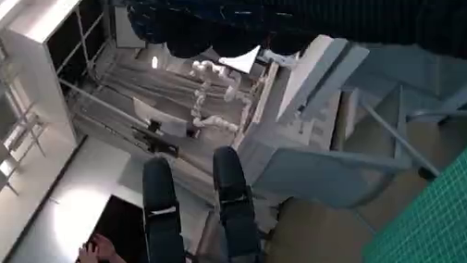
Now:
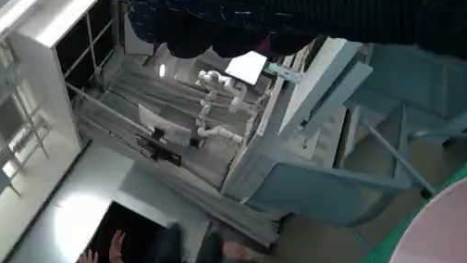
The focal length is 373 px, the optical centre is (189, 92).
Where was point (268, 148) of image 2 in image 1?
[265, 135]
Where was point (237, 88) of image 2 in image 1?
[231, 77]
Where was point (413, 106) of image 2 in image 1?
[408, 86]
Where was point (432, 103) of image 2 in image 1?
[426, 83]
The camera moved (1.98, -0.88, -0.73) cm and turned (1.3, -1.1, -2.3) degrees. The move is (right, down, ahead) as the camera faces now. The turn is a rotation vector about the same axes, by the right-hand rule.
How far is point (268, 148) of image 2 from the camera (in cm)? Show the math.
Same point in image 1: (265, 135)
Lens distortion: small
Without the rotation = (265, 135) rotated by (-1.3, 1.1, 2.3) degrees = (271, 147)
Parallax in x = 271 - 268 = 3 px, too small to triangulate
Depth ≈ 287.8 cm
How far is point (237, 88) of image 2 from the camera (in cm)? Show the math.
Same point in image 1: (231, 77)
Lens distortion: small
Without the rotation = (231, 77) rotated by (-1.3, 1.1, 2.3) degrees = (239, 87)
Parallax in x = 239 - 237 = 2 px, too small to triangulate
Depth ≈ 340.2 cm
